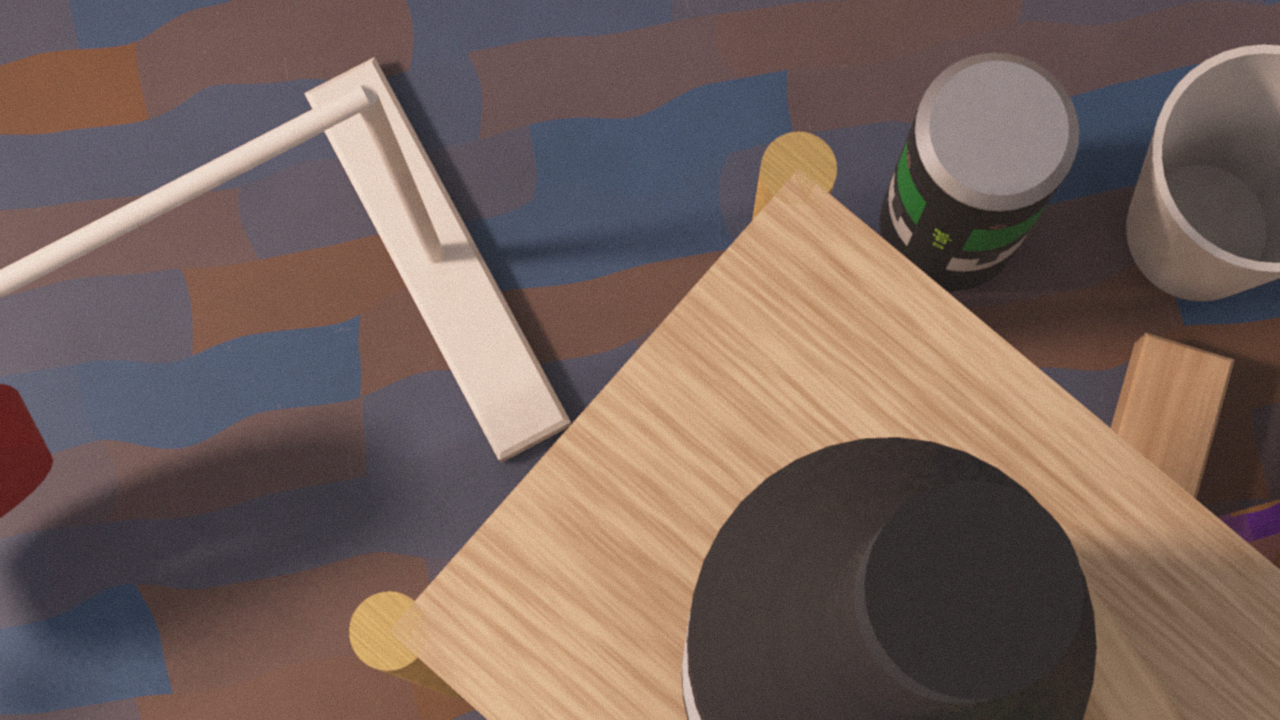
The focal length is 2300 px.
the block at x=1172, y=406 depth from viewpoint: 83.6 cm
the can at x=978, y=167 or the bottle at x=898, y=612 nearer camera: The bottle
the surface at x=1269, y=77 depth: 79.2 cm
Euclidean the bottle at x=898, y=612–the cup at x=1213, y=180: 59.4 cm
